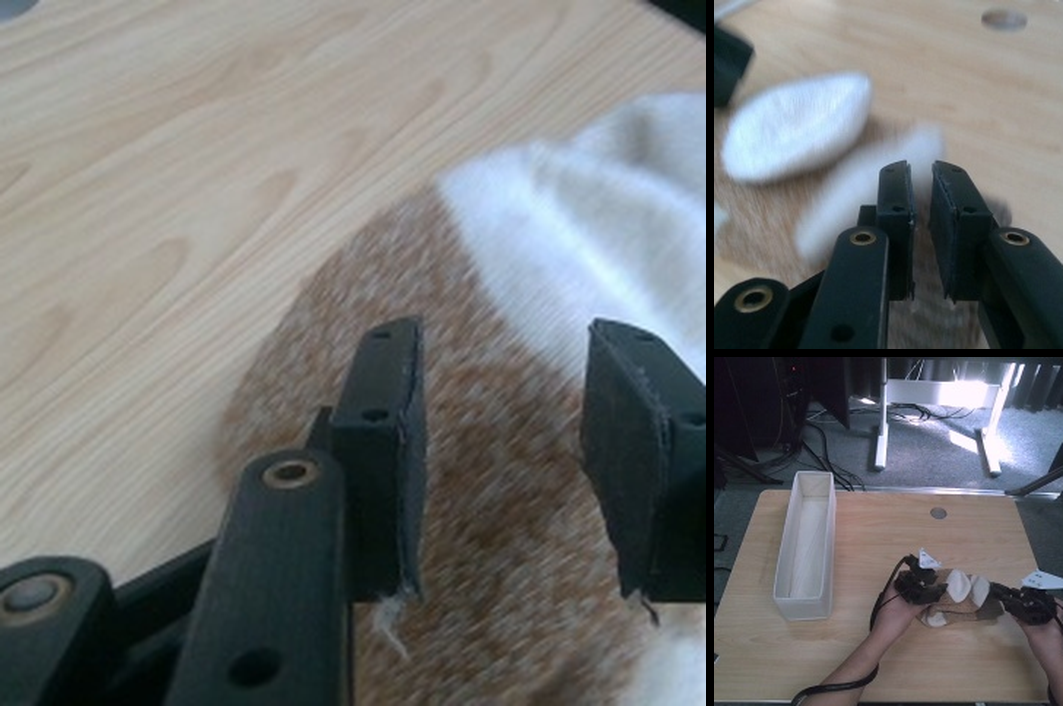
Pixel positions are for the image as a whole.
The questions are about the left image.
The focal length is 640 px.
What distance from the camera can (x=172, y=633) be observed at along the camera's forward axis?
6.7 cm

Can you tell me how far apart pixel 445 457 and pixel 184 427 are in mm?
99

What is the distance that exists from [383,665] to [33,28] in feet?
0.952

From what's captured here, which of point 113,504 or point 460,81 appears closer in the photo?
point 113,504

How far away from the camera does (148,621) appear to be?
68 millimetres

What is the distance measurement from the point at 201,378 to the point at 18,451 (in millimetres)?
51

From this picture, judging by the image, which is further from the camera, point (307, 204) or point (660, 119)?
point (307, 204)

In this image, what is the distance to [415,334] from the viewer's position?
9.9cm

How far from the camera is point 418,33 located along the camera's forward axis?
295mm

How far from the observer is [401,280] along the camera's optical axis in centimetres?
13.7

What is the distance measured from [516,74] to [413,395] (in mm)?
246

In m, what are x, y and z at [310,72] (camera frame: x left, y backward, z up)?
(0.017, -0.277, 0.120)

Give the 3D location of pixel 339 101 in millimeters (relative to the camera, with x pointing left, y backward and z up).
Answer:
(5, -268, 104)

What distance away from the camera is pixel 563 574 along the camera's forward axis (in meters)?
0.116

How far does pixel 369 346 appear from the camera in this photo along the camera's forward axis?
3.80 inches

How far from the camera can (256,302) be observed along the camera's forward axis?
21.5 cm

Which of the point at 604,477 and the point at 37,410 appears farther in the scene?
the point at 37,410
